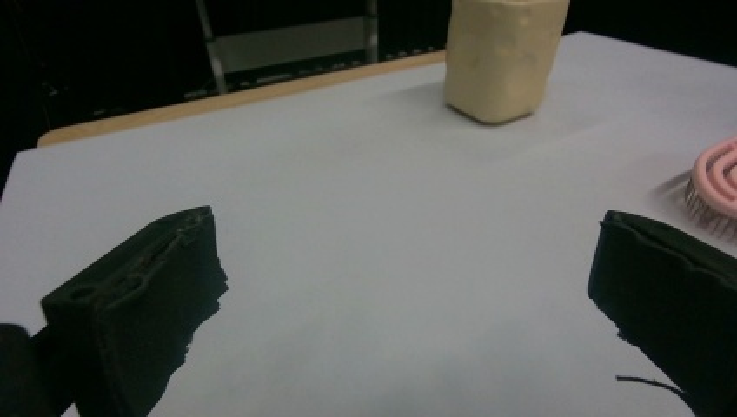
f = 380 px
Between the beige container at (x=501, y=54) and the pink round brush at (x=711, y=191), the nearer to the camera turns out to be the pink round brush.
